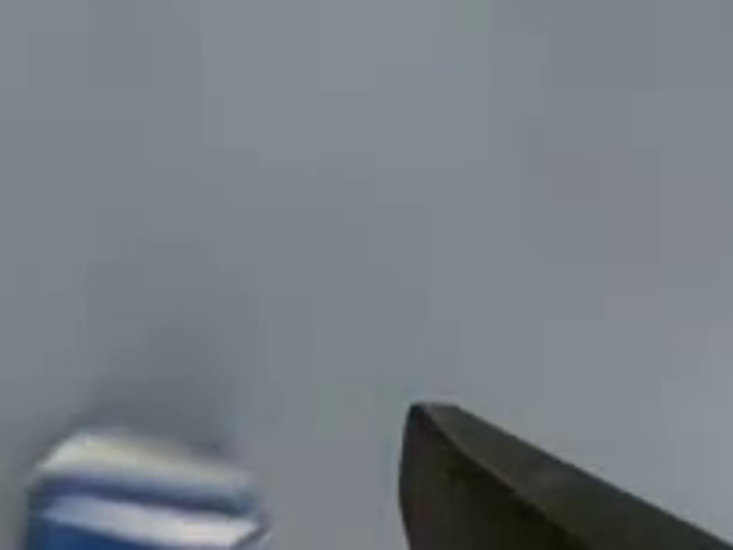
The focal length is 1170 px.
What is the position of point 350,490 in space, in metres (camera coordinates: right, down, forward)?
(-0.006, 0.058, 0.321)

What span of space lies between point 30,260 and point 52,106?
0.043 m

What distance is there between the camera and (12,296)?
309 mm

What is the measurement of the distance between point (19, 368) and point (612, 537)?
0.818 ft

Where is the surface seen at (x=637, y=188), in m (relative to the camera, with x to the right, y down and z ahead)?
(0.069, -0.023, 0.335)

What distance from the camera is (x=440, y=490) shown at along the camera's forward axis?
0.348 ft

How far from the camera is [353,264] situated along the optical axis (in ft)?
1.059

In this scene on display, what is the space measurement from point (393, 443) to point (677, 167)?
10.5cm

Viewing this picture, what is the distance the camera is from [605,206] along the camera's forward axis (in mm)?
333

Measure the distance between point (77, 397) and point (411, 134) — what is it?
0.378 ft

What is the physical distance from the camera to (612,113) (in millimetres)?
334

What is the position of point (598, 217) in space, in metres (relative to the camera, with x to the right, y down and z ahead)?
(0.059, -0.015, 0.333)

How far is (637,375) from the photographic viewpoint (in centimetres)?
33.3

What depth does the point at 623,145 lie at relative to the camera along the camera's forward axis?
33.4 cm

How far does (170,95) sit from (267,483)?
0.109 meters

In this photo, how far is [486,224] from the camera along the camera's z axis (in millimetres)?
328

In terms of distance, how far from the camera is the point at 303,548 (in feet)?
1.046

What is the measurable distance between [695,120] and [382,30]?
85 millimetres
